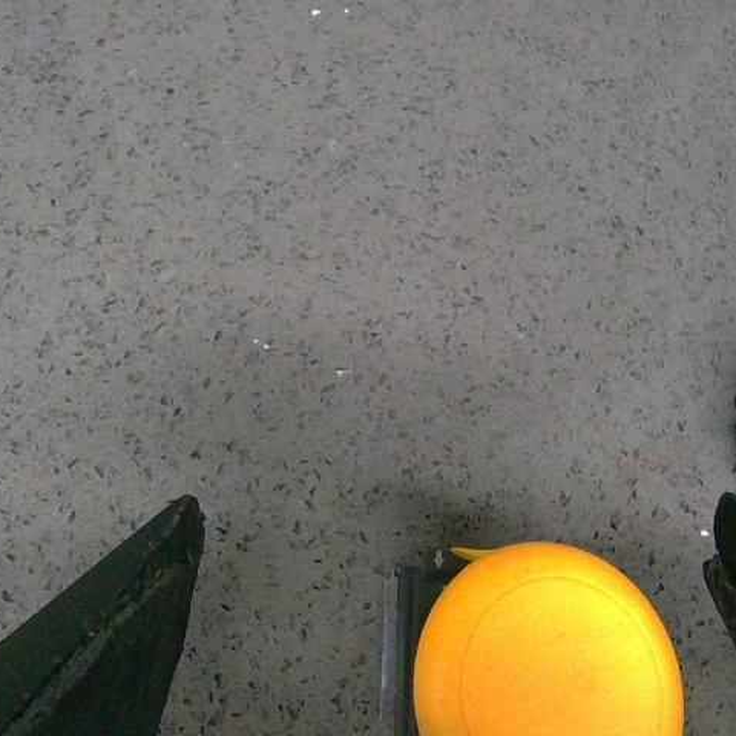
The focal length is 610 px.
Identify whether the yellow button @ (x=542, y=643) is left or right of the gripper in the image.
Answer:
right
